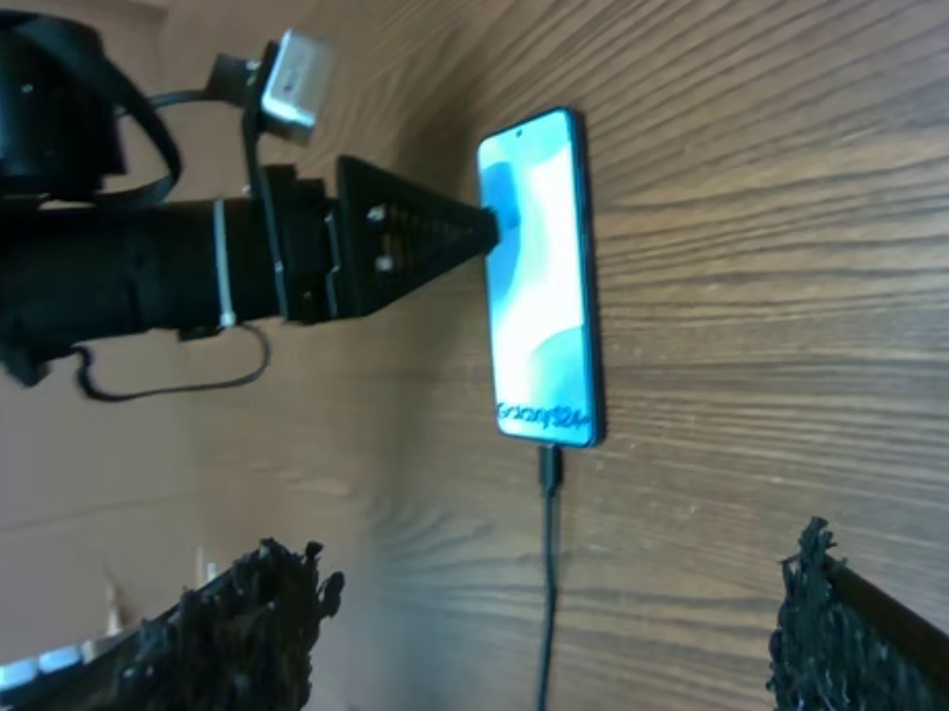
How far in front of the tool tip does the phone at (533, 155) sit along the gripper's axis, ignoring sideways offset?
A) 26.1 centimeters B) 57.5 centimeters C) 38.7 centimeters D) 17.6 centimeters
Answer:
A) 26.1 centimeters
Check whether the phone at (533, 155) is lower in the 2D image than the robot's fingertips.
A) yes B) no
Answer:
B) no
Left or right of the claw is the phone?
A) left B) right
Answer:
A) left
